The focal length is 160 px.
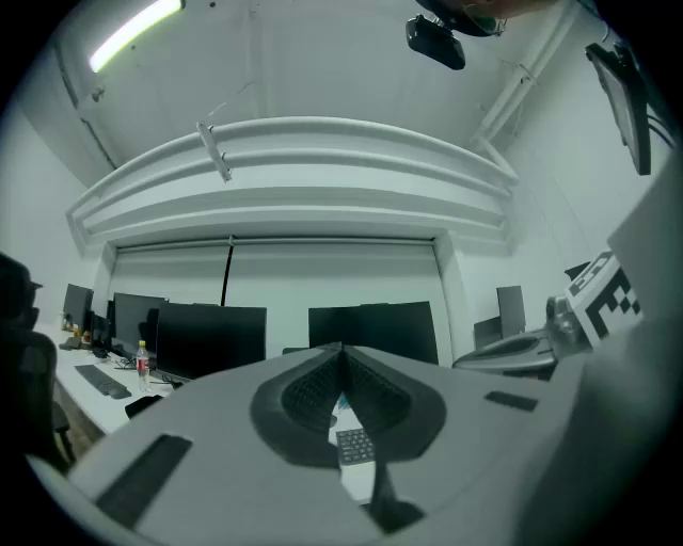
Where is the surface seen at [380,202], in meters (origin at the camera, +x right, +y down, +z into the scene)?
(0.301, -0.532, 1.174)

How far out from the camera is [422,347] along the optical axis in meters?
0.59

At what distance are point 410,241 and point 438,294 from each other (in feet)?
1.67

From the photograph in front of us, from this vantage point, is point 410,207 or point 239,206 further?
point 410,207

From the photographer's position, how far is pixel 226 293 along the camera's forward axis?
99.8 centimetres

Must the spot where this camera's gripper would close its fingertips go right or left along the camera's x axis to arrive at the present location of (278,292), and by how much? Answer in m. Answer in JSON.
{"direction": "left", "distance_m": 0.443}

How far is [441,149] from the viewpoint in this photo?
2.447 feet

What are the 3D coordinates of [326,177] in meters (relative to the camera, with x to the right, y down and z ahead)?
(-0.110, -0.664, 1.051)

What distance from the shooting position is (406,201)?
3.833 feet

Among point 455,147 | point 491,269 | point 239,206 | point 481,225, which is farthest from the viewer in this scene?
point 481,225

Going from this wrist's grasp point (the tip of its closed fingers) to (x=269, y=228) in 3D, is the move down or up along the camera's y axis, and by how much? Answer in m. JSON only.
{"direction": "up", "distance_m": 0.351}

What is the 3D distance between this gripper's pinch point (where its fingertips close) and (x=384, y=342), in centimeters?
55.0

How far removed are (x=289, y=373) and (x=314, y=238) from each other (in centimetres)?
118.2

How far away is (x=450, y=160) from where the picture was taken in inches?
48.16

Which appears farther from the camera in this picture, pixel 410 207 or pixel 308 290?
pixel 410 207

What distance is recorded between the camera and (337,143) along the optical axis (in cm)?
109.4

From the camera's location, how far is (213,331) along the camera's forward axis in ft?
1.60

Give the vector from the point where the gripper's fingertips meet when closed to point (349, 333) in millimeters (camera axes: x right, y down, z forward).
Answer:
(22, 185, 475)

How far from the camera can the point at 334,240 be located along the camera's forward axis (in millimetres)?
1211

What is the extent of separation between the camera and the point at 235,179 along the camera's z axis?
956mm

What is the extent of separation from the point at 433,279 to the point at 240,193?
1.64 metres

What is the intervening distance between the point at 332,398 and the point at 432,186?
1.61 meters

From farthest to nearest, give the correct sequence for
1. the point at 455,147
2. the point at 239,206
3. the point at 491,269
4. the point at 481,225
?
1. the point at 481,225
2. the point at 491,269
3. the point at 239,206
4. the point at 455,147

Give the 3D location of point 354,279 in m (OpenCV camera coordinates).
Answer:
(0.097, 0.069, 1.162)

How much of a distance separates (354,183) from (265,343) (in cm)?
110.1

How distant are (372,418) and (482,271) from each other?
1645mm
